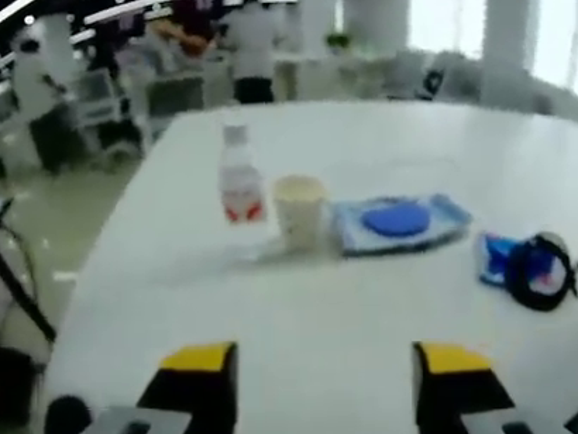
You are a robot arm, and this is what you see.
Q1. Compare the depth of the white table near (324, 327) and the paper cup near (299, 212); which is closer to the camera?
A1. white table

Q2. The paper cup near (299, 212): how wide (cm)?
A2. 5.3

